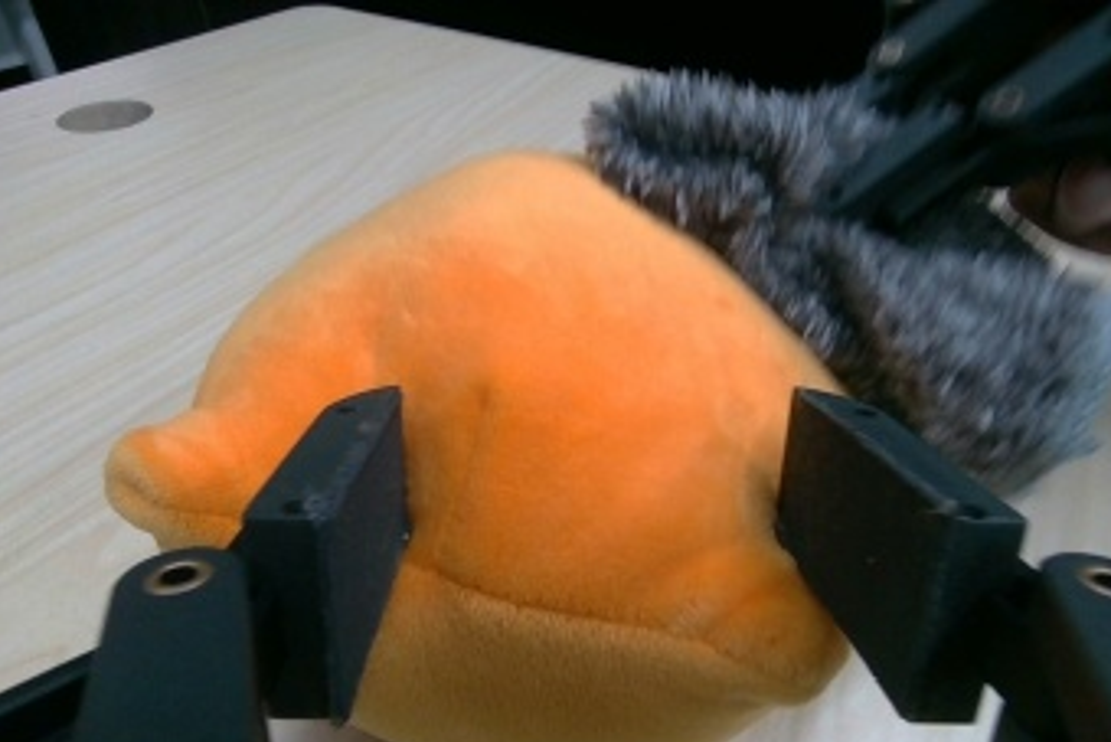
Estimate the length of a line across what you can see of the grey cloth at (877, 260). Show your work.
Physical size ~ 10.5 cm
Opposite edges: (644, 79), (1091, 426)
Size in pixels = sqrt((1091 - 644)**2 + (426 - 79)**2) = 566 px
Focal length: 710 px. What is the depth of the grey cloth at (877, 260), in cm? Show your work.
Distance = focal length * physical size / size in pixels = 710 * 10.5 / 566 = 13.2 cm
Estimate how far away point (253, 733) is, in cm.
4.7
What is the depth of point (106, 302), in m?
0.265
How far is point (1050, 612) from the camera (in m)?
0.061
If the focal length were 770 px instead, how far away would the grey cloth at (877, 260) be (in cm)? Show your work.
Distance = focal length * physical size / size in pixels = 770 * 10.5 / 566 = 14.3 cm
